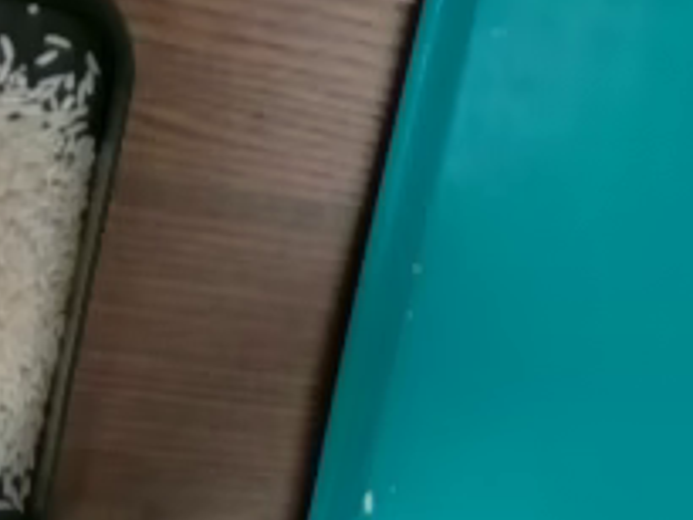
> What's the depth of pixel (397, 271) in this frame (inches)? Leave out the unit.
12.3
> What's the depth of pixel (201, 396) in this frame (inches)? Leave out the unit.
12.4
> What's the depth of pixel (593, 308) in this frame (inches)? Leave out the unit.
12.6
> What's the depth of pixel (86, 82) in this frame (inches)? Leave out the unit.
11.7
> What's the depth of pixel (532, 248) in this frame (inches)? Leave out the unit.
12.5
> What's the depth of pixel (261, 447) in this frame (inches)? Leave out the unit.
12.5
